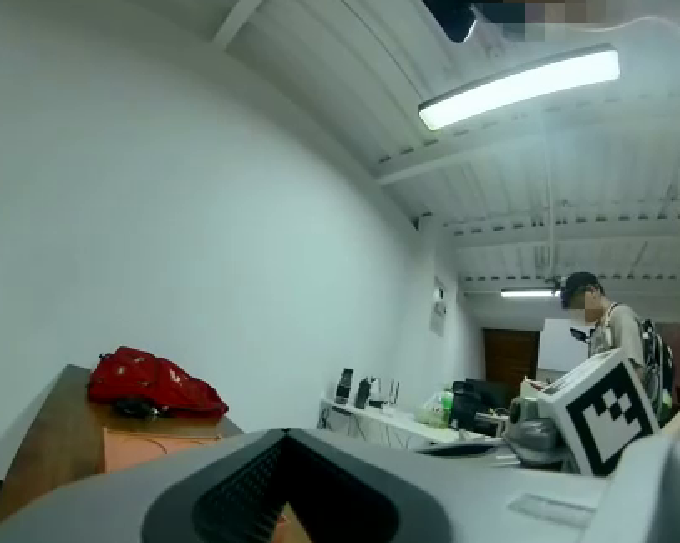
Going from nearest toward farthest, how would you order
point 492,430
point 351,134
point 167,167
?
point 167,167 < point 351,134 < point 492,430

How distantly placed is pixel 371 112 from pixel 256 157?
1.075 metres

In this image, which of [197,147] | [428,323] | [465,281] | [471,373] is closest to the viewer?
[197,147]

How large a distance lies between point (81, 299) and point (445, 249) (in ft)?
11.334

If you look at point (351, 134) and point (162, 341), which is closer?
point (162, 341)

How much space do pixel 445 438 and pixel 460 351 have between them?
3744mm

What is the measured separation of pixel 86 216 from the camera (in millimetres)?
702

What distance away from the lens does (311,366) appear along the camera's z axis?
62.61 inches

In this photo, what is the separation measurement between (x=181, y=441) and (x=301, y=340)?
1.205 m

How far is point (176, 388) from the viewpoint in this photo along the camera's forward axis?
65.9 centimetres

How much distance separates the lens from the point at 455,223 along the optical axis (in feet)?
10.540

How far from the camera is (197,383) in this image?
828 mm

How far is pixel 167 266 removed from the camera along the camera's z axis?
3.158ft

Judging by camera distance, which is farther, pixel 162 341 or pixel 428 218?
pixel 428 218

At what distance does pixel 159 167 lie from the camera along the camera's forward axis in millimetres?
967

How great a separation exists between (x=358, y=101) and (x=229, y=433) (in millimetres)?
2230

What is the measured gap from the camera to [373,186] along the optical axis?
2423 mm

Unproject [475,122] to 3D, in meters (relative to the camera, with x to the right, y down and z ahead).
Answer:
(1.086, -1.160, 1.856)

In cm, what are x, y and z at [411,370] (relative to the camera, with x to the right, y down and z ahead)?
(74.7, 95.6, 243.7)

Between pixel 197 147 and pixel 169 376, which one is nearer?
pixel 169 376

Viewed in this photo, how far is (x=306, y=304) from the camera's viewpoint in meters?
1.605

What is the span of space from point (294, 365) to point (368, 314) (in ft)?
2.845

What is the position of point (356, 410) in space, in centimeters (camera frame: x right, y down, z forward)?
(14.1, 89.1, 151.3)
